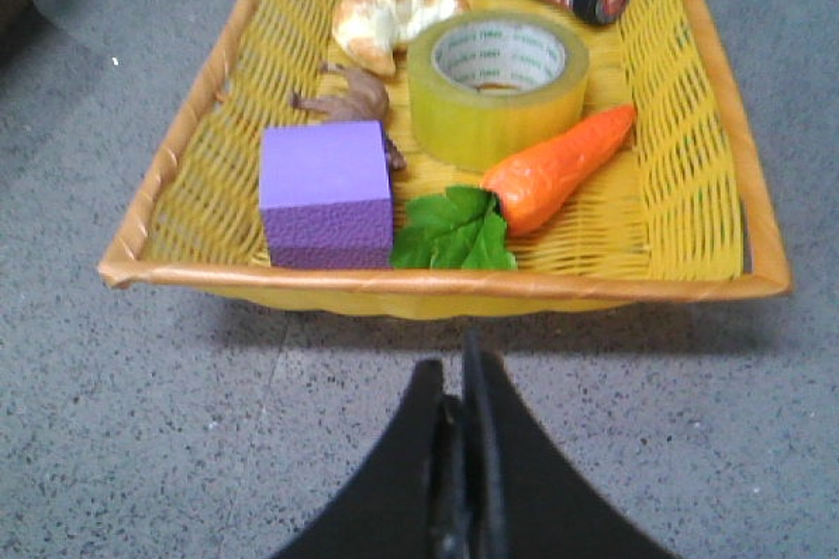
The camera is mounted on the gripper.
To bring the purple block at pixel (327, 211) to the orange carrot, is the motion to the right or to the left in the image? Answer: right
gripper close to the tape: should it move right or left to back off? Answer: left
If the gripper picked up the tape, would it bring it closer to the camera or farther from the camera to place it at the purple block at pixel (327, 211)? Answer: closer
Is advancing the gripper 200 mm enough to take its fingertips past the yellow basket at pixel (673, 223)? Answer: no
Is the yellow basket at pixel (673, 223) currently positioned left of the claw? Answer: no
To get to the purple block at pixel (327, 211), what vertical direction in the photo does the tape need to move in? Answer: down
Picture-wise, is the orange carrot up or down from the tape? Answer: down
